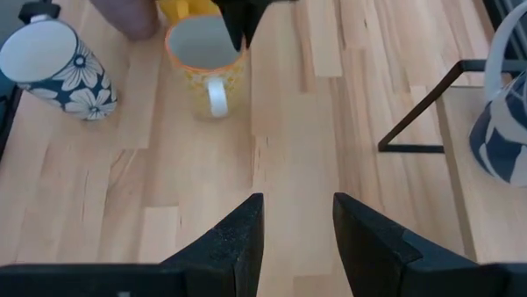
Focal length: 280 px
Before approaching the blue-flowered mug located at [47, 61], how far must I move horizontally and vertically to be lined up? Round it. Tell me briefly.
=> Approximately 25 centimetres left and 4 centimetres up.
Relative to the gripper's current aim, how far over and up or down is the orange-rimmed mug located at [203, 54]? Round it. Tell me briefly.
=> 9 centimetres left and 5 centimetres up, then it's aligned.
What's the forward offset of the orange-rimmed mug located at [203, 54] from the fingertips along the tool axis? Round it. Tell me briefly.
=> Still 26 centimetres.
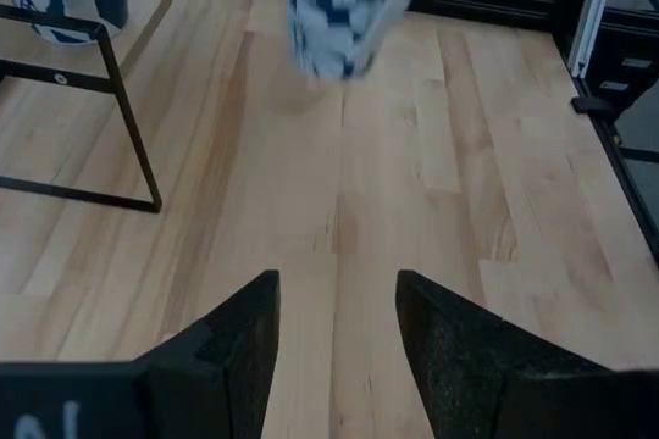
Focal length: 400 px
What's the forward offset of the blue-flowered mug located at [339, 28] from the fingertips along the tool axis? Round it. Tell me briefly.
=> Still 17 centimetres.
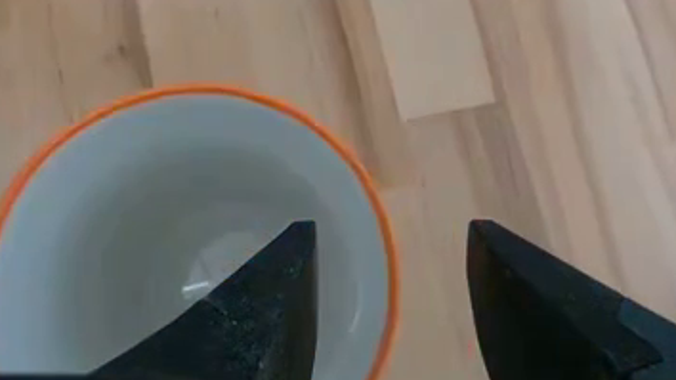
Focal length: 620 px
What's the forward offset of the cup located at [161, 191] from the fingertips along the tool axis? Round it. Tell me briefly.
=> Still 4 centimetres.
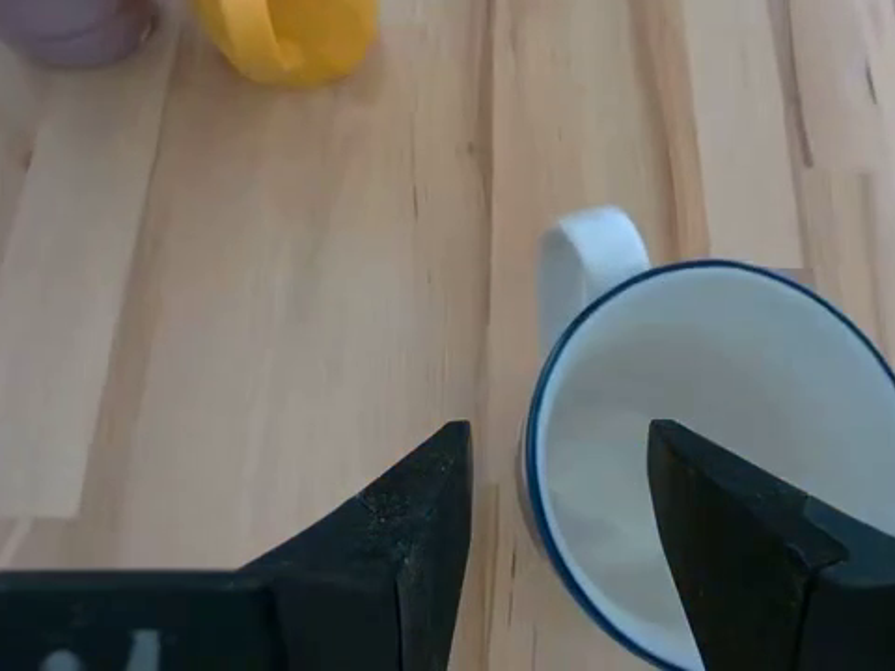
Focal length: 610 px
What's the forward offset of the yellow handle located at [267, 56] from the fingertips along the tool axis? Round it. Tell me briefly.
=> Still 12 centimetres.
